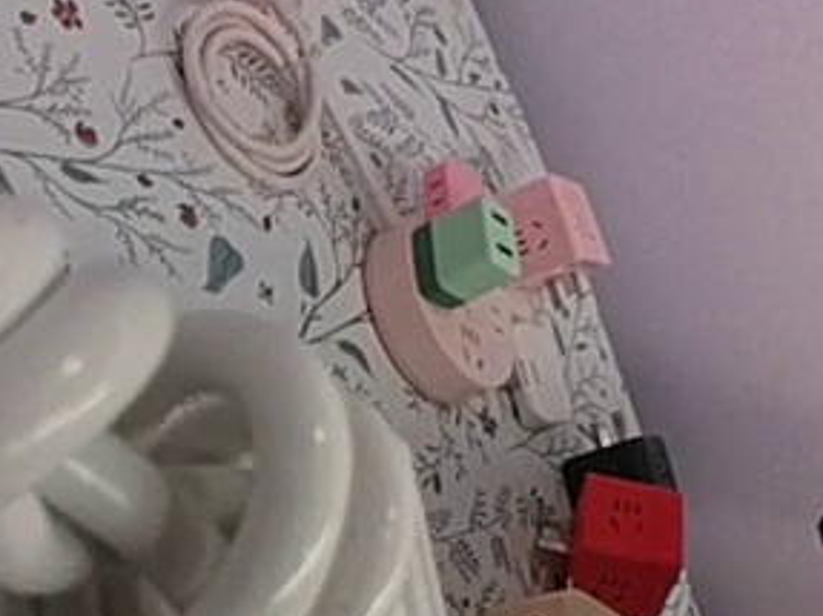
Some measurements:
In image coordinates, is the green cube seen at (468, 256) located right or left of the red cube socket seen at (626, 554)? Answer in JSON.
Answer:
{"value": "left"}
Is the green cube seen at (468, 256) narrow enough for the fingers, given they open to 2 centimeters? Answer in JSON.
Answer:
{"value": false}
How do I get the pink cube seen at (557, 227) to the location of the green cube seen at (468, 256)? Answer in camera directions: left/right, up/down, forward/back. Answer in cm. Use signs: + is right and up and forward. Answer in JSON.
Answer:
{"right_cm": -8, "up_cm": -5, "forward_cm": -14}
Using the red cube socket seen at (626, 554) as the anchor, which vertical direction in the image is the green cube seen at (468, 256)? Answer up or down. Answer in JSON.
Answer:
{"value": "up"}
